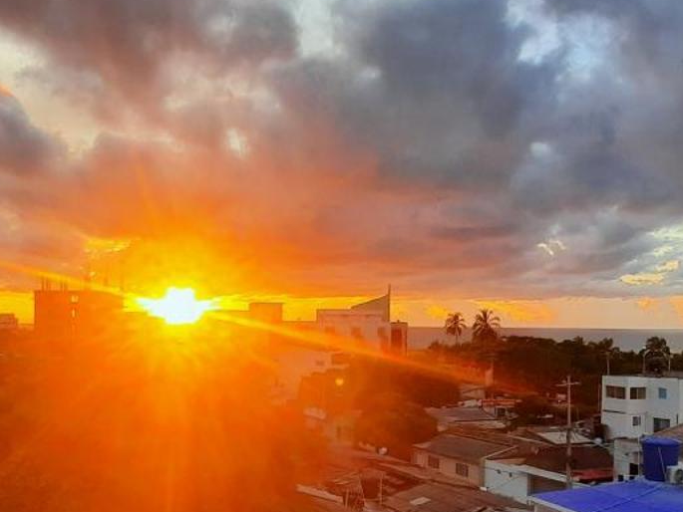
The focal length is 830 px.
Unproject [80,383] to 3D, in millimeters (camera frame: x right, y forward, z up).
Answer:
(-5555, 16793, -2716)

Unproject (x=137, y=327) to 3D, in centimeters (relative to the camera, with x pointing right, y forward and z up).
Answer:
(-637, 2480, -226)

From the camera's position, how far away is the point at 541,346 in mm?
72095

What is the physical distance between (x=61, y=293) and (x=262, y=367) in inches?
1455

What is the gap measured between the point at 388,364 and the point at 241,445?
4650 centimetres

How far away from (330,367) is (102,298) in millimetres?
29427

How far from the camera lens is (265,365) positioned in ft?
84.1

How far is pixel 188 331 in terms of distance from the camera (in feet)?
91.1

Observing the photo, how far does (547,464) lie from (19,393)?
21.5m

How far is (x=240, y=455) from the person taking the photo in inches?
644

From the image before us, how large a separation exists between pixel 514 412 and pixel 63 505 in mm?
39207

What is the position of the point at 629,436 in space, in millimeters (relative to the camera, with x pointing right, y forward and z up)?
(13026, 39716, -8579)

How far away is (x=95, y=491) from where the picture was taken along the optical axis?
578 inches

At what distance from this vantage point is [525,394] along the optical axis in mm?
61087

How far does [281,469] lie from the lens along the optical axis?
57.1 feet

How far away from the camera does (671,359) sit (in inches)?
2891

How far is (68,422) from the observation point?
15.6 meters
